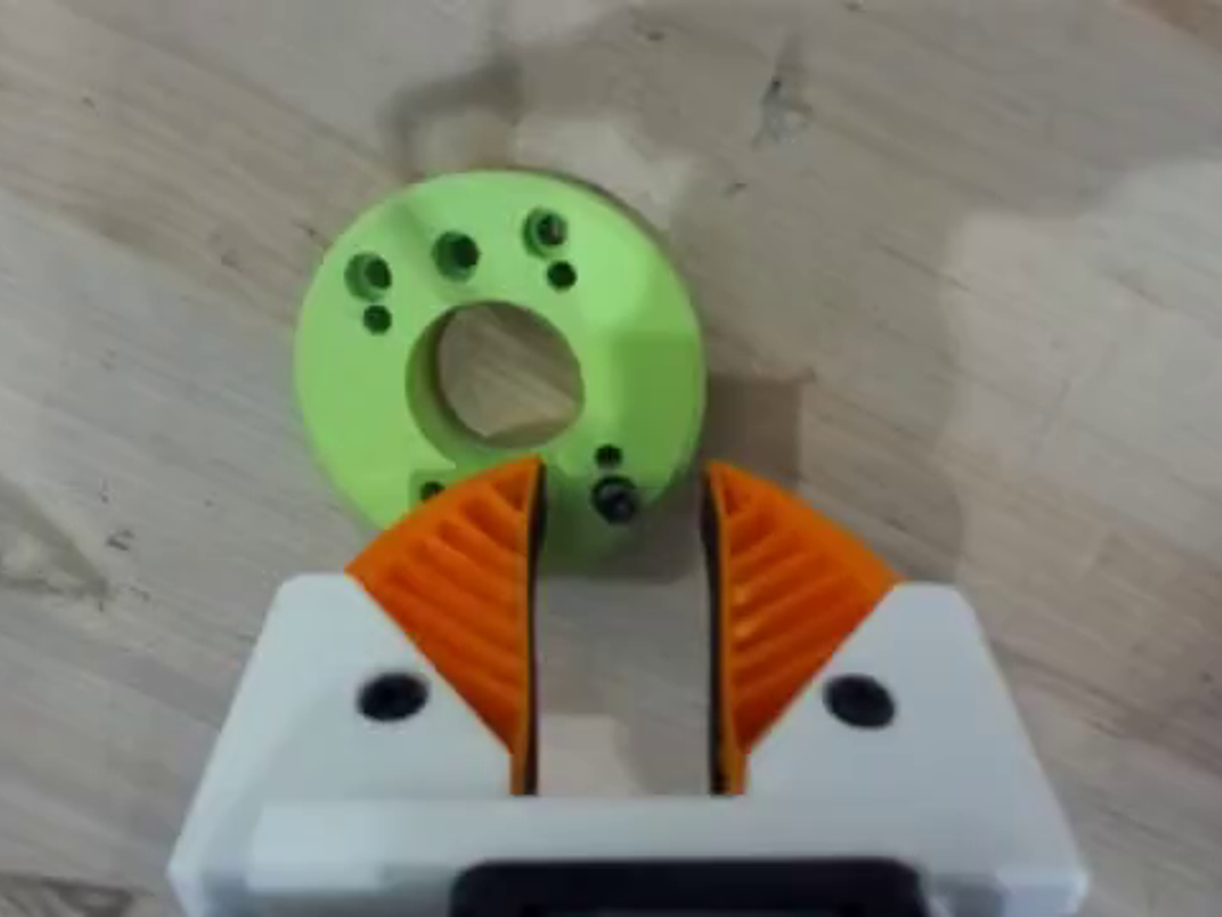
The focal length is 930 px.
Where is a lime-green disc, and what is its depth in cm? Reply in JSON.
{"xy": [482, 238], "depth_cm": 19.2}
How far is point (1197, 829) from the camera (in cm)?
24.6
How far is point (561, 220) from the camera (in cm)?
19.5
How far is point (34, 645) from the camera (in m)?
0.253
